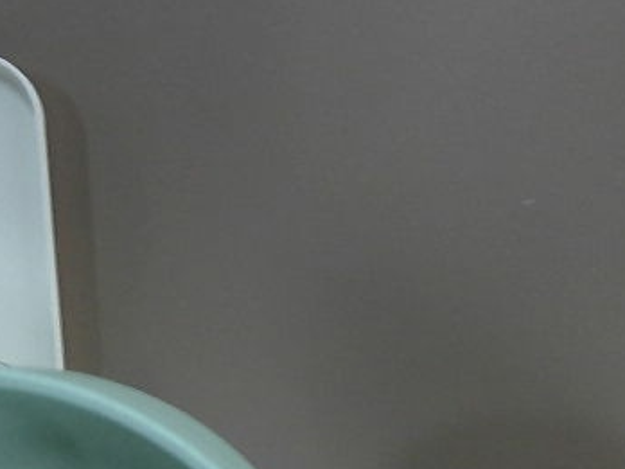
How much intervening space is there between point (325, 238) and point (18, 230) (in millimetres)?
158

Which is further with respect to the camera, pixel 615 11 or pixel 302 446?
pixel 302 446

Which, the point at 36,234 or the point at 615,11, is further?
the point at 36,234

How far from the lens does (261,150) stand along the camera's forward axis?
40.9cm

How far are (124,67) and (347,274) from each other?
5.92 inches

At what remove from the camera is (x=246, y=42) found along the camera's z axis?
0.406m

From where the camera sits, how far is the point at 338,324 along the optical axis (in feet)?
1.345

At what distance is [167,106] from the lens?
1.351 ft

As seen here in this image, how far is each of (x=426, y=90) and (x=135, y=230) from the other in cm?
15.9

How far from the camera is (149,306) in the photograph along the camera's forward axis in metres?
0.419

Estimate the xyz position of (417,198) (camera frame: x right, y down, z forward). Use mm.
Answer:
(50, -17, 402)

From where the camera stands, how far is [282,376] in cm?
41.4

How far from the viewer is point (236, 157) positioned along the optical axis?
410 mm

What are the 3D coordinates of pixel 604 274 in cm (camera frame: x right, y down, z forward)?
(13.7, 1.9, 39.6)

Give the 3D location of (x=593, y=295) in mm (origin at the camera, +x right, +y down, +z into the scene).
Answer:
(133, 29, 397)

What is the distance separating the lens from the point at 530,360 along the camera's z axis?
40.2 cm

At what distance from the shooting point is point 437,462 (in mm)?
409

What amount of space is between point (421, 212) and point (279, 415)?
4.87 inches

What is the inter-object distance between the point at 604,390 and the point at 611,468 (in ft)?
0.125

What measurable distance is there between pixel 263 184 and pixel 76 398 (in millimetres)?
223
